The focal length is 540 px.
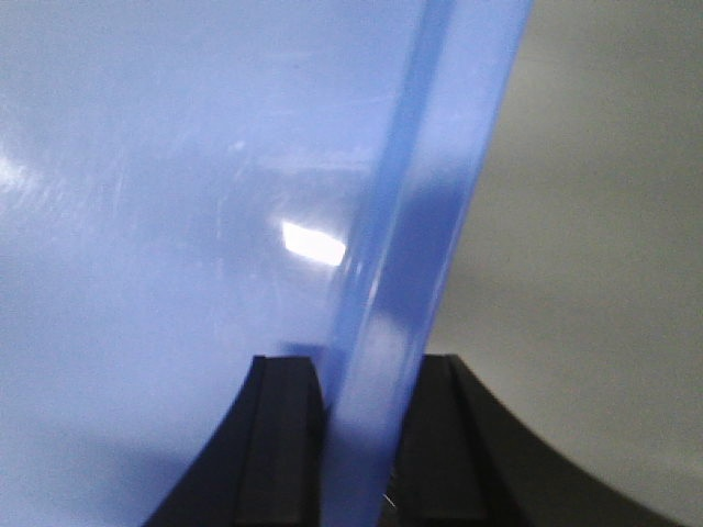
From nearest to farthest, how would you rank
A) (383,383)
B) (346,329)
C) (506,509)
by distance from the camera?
(506,509)
(383,383)
(346,329)

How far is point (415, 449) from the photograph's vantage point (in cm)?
8.1

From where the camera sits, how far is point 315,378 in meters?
0.103

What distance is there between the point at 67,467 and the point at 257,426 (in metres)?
0.088

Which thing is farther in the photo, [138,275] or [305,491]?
[138,275]

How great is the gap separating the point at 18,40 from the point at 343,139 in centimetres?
8.4

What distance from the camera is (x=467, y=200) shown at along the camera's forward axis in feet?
0.338

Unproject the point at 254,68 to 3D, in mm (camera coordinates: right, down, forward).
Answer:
(-24, -44, 136)

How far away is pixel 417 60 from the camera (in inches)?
5.08

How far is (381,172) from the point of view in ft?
0.439

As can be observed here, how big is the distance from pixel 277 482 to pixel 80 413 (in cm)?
9.3

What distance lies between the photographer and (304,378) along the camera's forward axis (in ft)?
0.324

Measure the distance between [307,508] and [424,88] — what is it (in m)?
0.084

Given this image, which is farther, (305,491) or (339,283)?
(339,283)

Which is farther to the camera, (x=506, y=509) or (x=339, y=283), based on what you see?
(x=339, y=283)

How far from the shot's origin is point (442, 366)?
0.333ft

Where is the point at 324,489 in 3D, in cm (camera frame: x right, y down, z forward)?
(-0.5, 4.6, 10.2)

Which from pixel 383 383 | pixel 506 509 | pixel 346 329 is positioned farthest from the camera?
pixel 346 329

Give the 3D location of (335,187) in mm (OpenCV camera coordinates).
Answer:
(-4, -15, 136)

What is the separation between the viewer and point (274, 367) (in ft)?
0.337

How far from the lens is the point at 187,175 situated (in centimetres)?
13.9

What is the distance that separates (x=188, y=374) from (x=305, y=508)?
0.080 meters

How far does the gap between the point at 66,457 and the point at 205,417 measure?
37 millimetres
